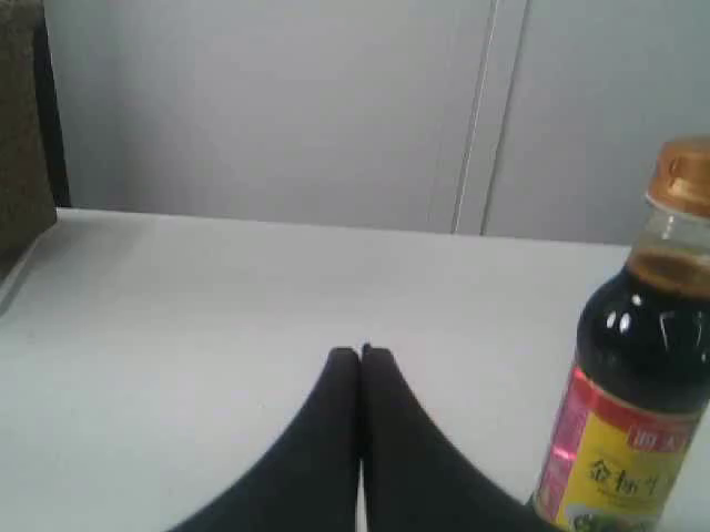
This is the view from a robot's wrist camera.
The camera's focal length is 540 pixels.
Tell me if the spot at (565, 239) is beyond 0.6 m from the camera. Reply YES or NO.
YES
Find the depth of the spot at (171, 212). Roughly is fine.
around 1.16 m
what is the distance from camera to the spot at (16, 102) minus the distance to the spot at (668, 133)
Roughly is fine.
around -0.54 m
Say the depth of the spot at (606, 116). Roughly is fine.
around 1.06 m
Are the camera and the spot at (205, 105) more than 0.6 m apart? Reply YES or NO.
YES
